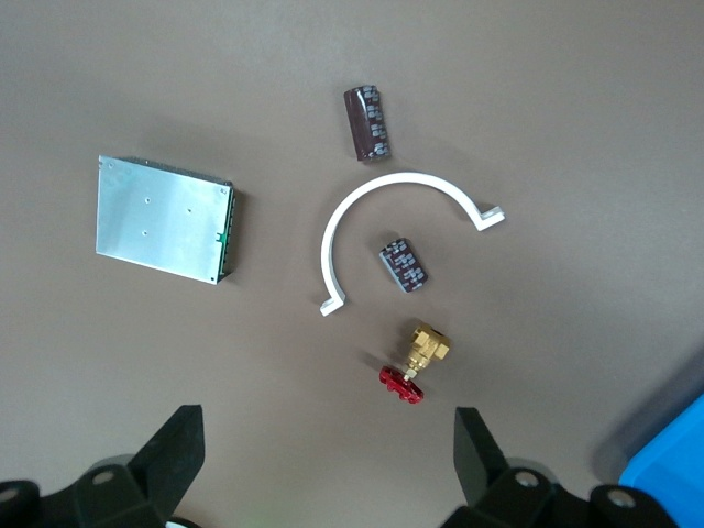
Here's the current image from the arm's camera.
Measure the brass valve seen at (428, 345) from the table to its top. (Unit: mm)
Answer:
28
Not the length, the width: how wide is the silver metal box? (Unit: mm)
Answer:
133
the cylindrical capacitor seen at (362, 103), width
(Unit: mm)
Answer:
29
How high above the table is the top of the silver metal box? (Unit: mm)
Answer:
37
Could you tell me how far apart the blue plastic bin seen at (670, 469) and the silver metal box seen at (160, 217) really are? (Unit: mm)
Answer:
596
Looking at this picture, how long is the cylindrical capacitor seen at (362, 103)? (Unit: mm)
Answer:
62
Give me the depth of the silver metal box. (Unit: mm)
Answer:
408
